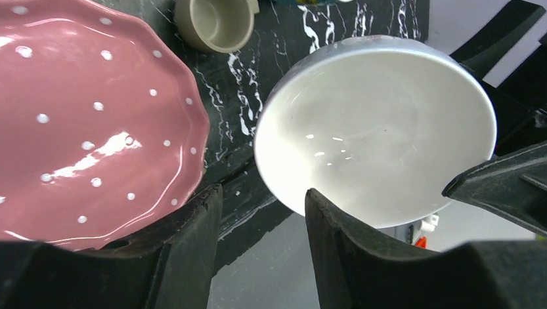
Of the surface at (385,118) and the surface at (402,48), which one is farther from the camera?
The surface at (385,118).
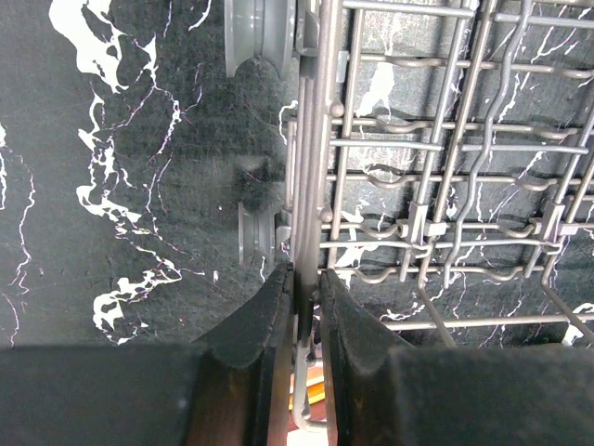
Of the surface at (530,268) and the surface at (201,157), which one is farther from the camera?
The surface at (530,268).
